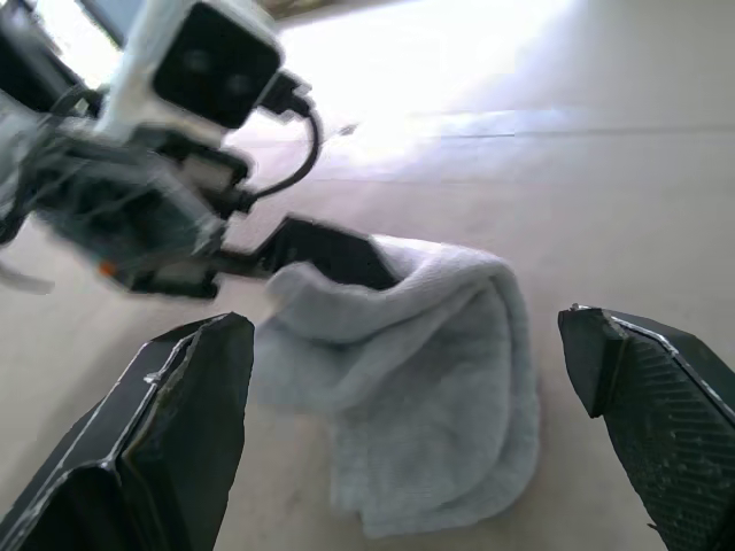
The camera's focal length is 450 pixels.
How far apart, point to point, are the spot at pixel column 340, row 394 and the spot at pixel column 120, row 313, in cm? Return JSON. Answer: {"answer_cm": 24.0}
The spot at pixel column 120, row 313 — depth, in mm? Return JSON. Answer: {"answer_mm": 319}
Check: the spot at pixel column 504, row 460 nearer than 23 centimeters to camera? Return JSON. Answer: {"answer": true}
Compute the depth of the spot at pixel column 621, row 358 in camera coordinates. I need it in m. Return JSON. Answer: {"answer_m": 0.080}
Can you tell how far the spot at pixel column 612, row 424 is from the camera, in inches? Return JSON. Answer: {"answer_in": 3.3}
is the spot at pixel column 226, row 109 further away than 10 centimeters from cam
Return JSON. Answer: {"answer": true}
